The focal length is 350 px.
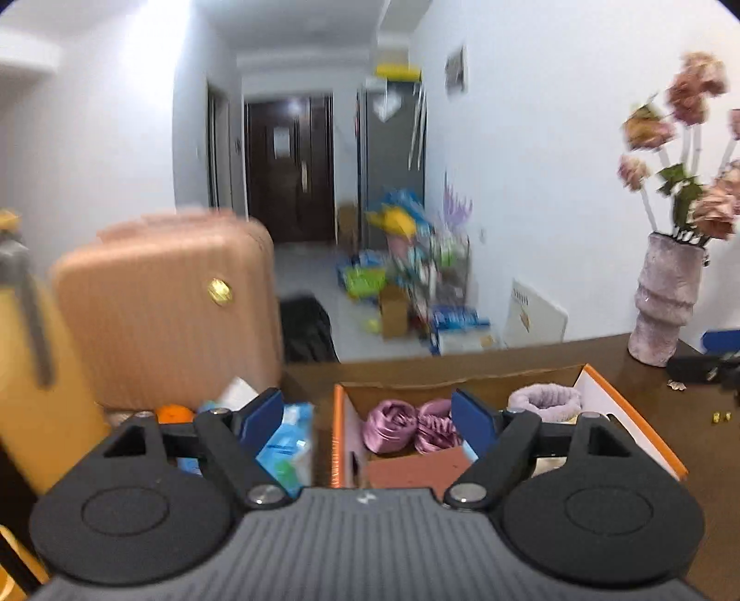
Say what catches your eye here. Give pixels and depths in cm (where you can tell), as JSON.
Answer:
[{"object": "blue tissue pack", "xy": [289, 444], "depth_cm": 30.0}, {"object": "pink suitcase", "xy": [161, 314], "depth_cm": 33.7}, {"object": "orange-edged cardboard box", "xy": [633, 415], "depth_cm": 28.6}, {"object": "lilac fluffy band", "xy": [548, 402]}]

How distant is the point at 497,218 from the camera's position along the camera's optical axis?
61.75 inches

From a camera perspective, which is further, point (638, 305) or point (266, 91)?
point (266, 91)

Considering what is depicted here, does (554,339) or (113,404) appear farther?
(554,339)

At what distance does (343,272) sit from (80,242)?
2305mm

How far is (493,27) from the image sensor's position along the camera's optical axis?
1.19 metres

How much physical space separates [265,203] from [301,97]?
1492mm

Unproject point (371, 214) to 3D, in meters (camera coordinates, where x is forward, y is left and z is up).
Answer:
(2.681, -0.024, 0.748)

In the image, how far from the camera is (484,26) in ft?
4.18

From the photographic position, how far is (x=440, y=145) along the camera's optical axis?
89.56 inches

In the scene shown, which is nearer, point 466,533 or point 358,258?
point 466,533

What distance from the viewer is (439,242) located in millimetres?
1899

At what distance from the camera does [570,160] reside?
964 millimetres

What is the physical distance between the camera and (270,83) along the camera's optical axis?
3.63 metres

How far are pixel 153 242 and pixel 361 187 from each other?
2.61 meters

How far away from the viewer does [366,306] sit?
2.64m

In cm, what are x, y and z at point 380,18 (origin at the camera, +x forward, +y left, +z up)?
(237.9, -11.5, 270.6)

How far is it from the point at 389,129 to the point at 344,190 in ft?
5.95
